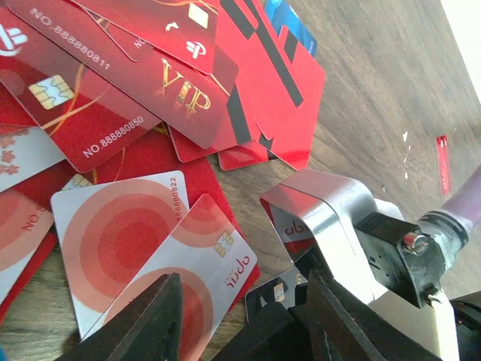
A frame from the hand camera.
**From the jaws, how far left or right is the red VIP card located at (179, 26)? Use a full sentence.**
The lateral shift required before the jaws line up with the red VIP card located at (179, 26) is 3.0 centimeters left.

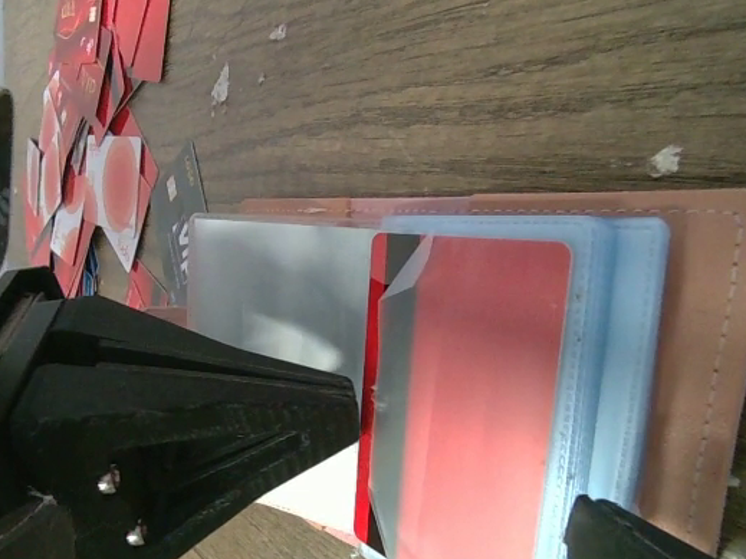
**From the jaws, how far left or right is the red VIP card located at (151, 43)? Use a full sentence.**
The lateral shift required before the jaws line up with the red VIP card located at (151, 43) is 8.4 centimeters left.

